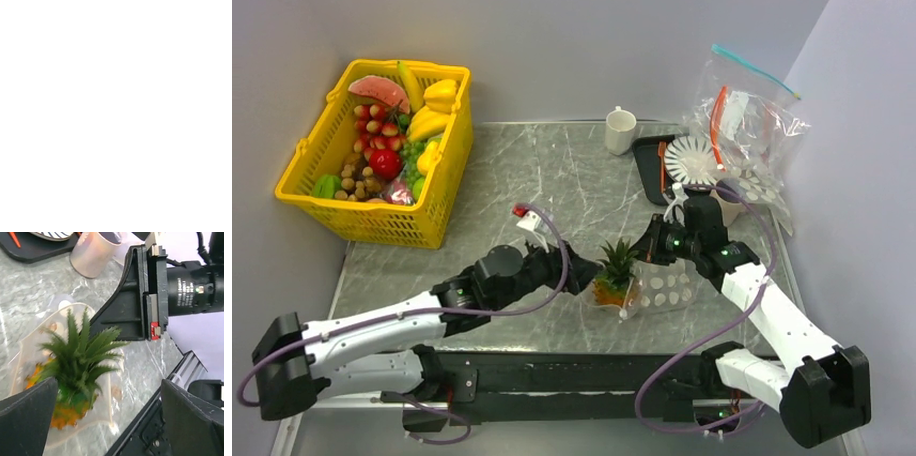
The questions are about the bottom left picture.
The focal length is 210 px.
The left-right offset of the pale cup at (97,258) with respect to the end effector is 4.6 centimeters to the left.
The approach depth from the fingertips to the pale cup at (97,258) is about 40.7 centimeters.
